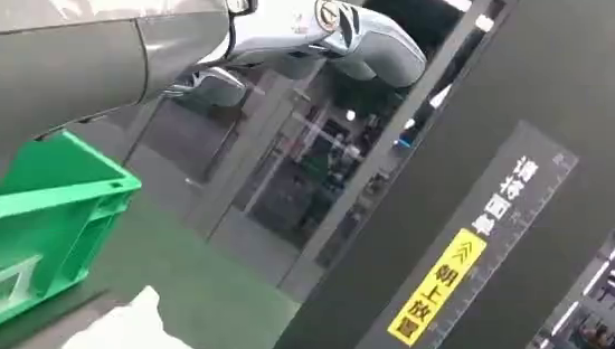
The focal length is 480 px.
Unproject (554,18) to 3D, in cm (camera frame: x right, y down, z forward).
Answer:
(16.5, -10.4, 32.6)

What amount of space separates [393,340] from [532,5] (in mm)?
248

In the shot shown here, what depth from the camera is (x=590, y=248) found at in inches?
12.57

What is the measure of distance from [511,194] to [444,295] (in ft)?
0.27

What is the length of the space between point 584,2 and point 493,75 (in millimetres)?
76

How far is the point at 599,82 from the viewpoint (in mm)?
321

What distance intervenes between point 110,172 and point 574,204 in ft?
1.17

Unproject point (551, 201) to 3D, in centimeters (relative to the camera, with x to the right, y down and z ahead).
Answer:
(16.4, 1.9, 32.1)

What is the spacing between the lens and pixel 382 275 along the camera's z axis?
0.33m

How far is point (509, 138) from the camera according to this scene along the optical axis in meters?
0.32

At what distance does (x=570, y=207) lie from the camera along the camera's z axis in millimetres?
321

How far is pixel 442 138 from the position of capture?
0.33 m

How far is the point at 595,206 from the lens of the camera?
320 mm

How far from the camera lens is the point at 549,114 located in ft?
1.06

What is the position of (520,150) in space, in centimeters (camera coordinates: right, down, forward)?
(14.3, -1.6, 32.3)

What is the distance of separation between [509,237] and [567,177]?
55 mm

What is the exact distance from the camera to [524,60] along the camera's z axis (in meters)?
0.33

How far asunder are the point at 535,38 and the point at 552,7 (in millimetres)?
24
